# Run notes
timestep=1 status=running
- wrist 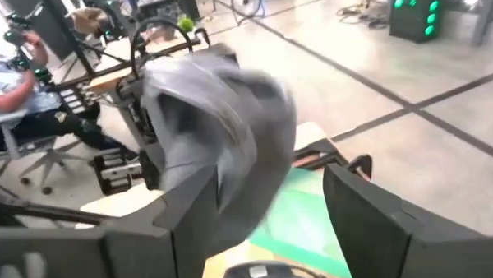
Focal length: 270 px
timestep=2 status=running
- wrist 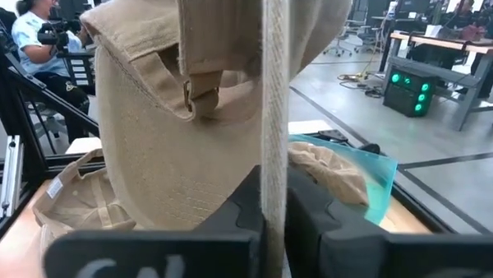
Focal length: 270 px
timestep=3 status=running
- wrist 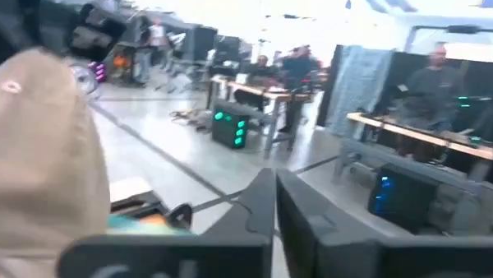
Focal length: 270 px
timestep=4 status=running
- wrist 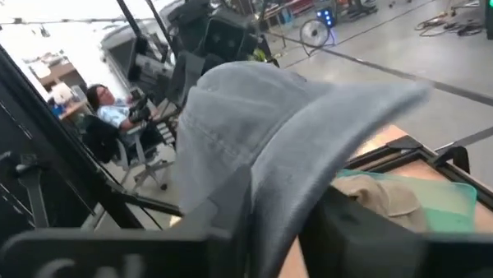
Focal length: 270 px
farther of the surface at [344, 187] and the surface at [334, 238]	surface at [344, 187]
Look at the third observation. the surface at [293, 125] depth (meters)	4.0
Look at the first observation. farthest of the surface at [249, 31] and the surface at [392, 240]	surface at [249, 31]
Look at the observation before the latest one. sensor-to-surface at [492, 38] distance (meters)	2.8
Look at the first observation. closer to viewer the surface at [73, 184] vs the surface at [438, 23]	surface at [73, 184]
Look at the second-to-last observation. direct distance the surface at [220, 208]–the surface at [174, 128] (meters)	2.1
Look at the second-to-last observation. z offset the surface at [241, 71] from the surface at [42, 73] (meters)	3.8
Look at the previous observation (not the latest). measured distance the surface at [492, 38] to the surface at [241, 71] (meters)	2.9
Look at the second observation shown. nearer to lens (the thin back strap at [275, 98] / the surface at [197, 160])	thin back strap at [275, 98]
